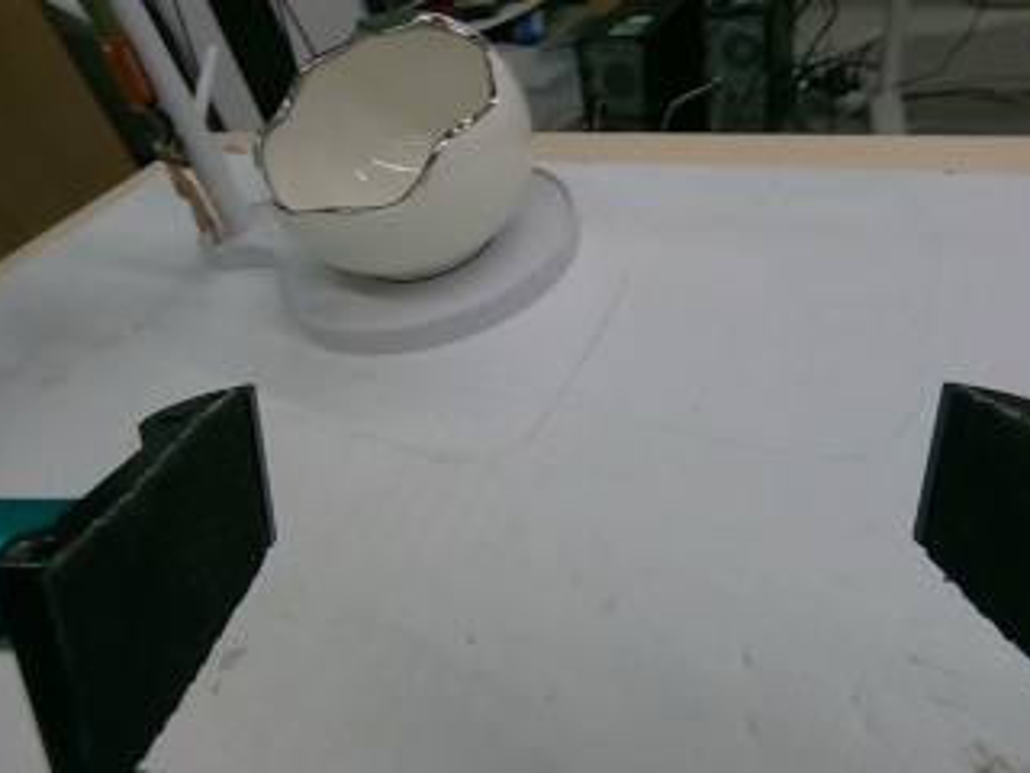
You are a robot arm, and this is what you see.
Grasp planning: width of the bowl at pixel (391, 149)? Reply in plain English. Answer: That'd be about 12.4 cm.
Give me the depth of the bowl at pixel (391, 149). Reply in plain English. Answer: Depth: 38.9 cm.
